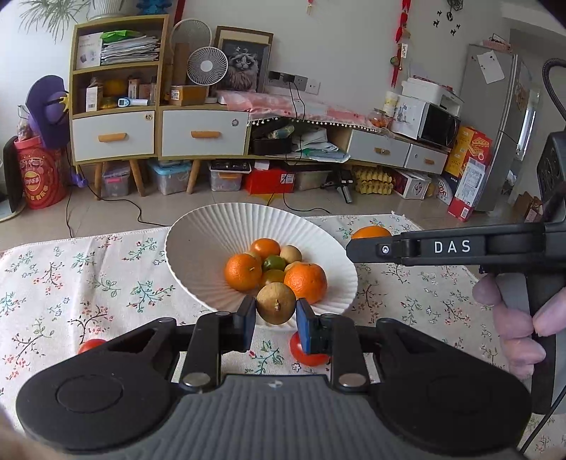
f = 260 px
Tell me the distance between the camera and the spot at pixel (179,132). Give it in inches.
36.9 inches.
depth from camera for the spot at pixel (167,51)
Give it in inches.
30.5 inches.
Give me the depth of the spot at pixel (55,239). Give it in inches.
28.9 inches.
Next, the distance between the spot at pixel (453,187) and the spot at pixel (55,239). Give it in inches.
94.6 inches.
